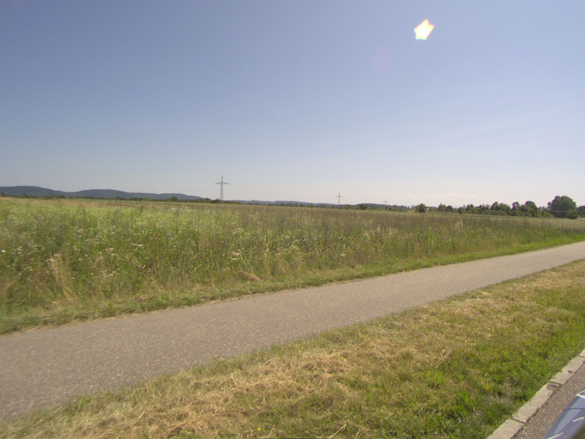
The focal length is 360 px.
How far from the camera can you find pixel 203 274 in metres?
9.19

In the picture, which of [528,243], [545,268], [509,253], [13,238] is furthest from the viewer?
[528,243]

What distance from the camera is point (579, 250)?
65.8 ft

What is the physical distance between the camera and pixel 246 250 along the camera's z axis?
1250 centimetres

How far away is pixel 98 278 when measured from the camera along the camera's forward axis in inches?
287

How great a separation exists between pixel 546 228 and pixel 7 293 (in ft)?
110

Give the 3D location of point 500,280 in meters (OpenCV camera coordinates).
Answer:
(5.95, 1.68, 10.34)

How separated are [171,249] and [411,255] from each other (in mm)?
9016

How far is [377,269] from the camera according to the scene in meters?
11.2

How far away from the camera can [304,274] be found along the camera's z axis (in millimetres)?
10036

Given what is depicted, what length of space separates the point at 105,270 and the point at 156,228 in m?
7.22

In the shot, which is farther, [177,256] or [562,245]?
[562,245]

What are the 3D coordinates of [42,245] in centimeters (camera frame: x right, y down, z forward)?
(-701, 71, 1029)

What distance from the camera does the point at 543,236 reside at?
27438 mm

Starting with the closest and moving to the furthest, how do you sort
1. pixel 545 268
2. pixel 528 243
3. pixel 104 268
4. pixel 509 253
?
pixel 104 268 → pixel 545 268 → pixel 509 253 → pixel 528 243

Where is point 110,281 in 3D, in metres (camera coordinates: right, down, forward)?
(-4.19, 1.37, 8.43)

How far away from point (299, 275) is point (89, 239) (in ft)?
24.7

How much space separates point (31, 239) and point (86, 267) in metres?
3.70

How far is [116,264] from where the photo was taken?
30.5 feet

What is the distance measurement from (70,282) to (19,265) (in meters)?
2.97

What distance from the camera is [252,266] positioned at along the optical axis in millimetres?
9734

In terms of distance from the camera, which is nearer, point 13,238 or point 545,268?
point 13,238

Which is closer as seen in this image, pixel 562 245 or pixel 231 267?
pixel 231 267
